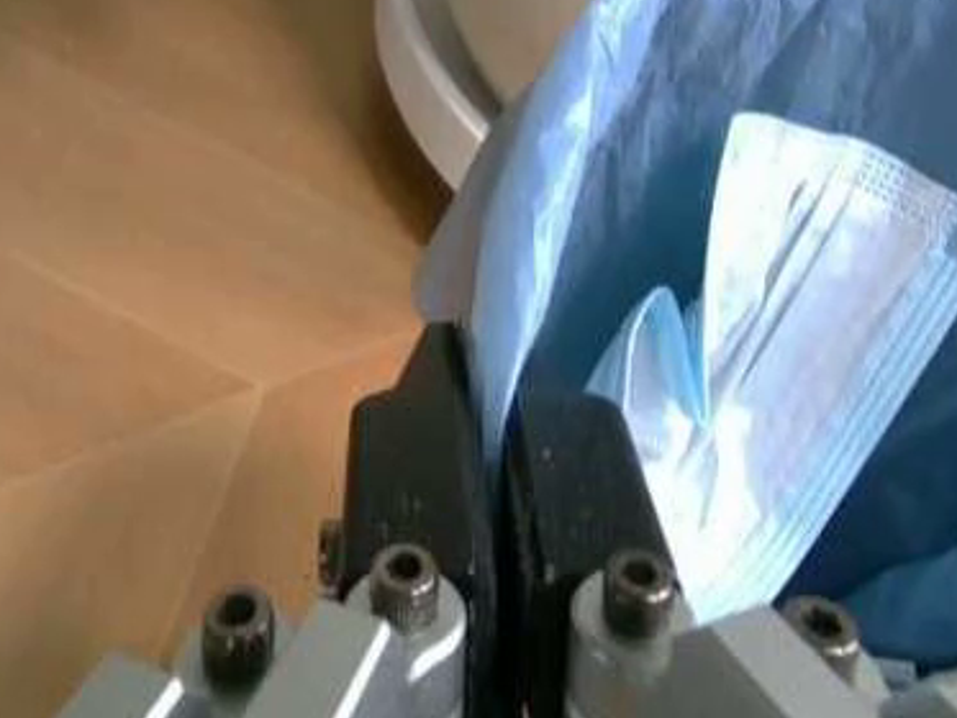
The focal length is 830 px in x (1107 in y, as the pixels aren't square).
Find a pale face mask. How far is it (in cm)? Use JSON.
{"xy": [760, 396], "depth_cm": 21.6}
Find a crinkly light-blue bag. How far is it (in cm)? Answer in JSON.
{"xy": [899, 16], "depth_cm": 18.4}
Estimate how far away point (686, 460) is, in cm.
21.4
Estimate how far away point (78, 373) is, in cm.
53.4
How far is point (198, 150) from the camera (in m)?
0.638
